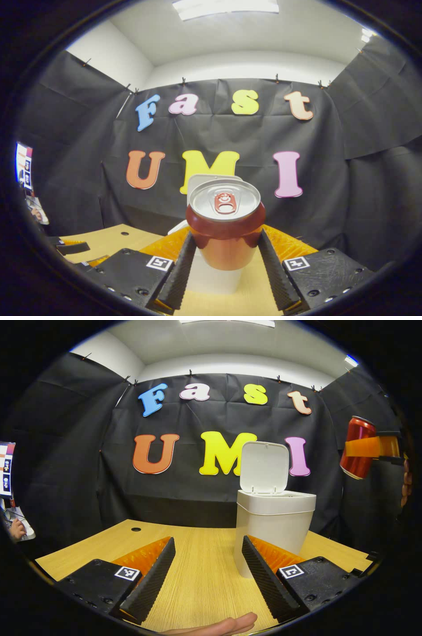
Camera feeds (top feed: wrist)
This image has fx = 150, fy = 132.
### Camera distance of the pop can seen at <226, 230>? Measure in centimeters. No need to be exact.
9 centimeters

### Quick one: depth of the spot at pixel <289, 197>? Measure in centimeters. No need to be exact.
67 centimeters

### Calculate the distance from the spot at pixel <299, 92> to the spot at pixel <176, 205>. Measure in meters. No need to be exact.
1.22 meters

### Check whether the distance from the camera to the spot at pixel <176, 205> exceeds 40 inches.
No

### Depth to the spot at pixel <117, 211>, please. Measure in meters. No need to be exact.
0.87 meters

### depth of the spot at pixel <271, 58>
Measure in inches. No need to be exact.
49 inches

